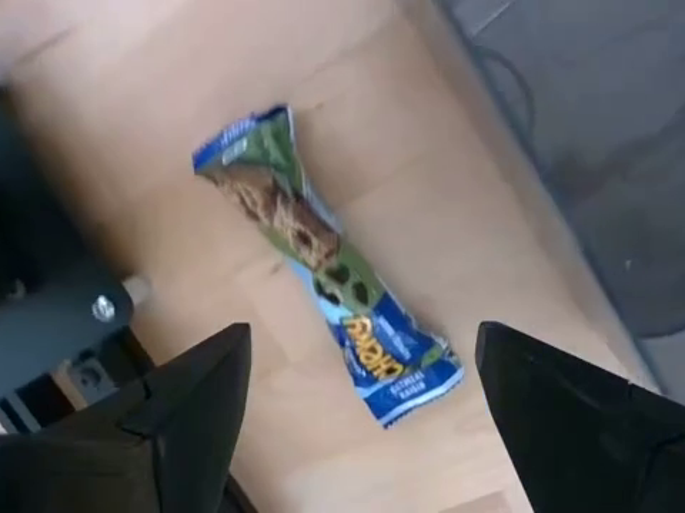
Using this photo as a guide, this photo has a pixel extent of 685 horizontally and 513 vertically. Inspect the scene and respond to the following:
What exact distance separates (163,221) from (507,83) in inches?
5.56

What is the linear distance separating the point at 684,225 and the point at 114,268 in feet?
0.731

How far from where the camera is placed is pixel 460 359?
194 mm

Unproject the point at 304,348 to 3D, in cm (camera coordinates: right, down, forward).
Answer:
(-1.7, 4.0, 19.9)

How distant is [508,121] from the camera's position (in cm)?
16.8

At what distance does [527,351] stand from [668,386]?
5.57 inches

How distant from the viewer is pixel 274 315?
19.6 cm

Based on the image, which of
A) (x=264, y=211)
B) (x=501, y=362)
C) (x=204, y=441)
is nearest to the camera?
(x=204, y=441)

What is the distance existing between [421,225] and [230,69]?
0.093 m

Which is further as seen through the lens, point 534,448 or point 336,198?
point 336,198

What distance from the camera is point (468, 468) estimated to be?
0.208 m

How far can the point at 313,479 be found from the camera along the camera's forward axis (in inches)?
8.52

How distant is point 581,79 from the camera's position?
162 mm

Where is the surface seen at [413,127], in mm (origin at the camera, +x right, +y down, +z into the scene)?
(25, -47, 171)

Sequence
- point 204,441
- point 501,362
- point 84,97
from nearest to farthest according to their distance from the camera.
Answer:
1. point 204,441
2. point 501,362
3. point 84,97

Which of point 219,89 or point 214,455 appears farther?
point 219,89

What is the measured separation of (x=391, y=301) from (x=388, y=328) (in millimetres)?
10

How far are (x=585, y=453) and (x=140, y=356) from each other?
0.184m

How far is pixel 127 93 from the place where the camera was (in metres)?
0.175

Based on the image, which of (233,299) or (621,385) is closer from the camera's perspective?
(621,385)

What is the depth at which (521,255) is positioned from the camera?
0.180 m

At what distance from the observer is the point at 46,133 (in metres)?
0.181

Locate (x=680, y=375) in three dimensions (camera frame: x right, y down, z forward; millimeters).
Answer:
(131, 46, 188)
